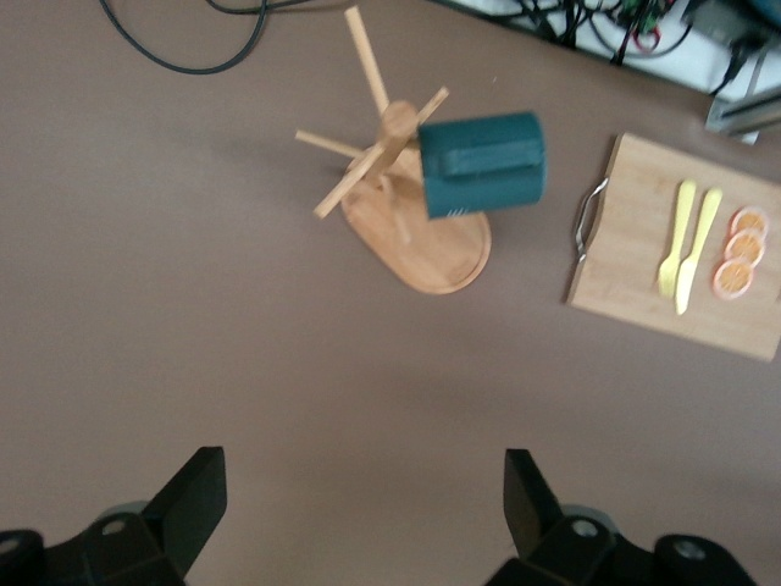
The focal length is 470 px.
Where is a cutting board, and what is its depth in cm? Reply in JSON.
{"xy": [614, 283], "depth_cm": 64.8}
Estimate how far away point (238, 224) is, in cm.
59.8
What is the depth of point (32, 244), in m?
0.573
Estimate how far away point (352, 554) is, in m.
0.663
